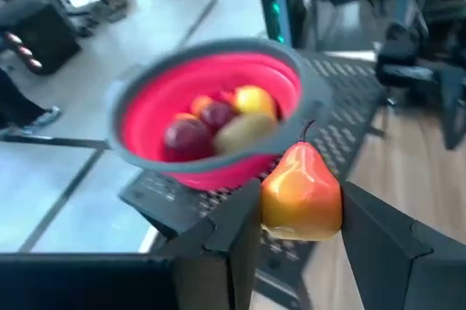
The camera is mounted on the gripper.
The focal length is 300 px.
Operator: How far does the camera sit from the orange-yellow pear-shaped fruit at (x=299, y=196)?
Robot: 0.094 m
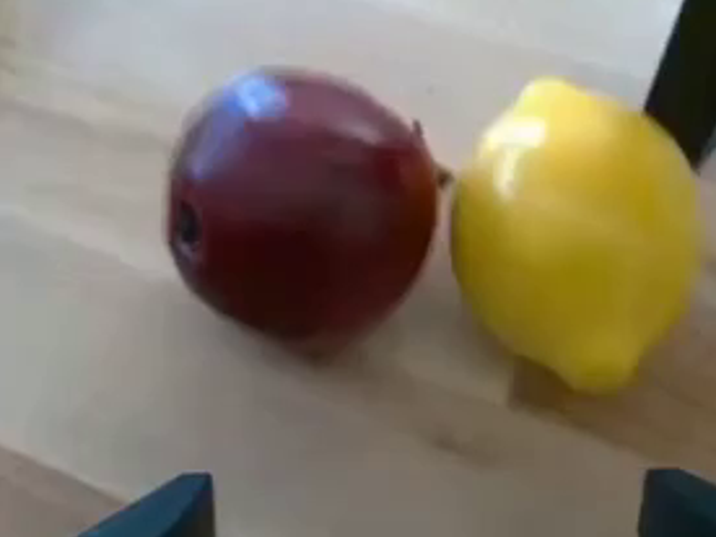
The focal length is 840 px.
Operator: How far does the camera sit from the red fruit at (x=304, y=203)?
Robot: 0.136 m
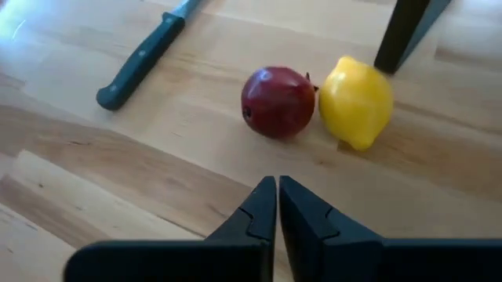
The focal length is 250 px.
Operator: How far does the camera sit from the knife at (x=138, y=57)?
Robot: 0.220 m
